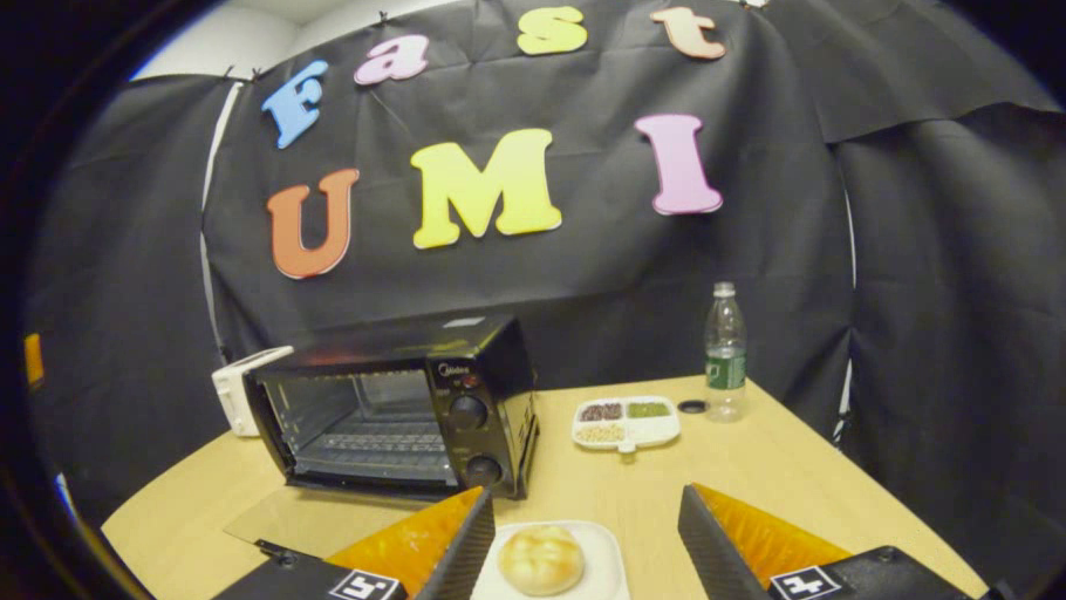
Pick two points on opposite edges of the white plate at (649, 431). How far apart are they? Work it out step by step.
Physical span ≈ 16.2 cm
Opposite edges: (572, 427), (677, 416)
Span in the image = √((677 - 572)² + (427 - 416)²) = 106 px
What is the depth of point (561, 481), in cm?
44.3
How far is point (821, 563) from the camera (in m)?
0.072
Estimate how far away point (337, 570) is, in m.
0.066
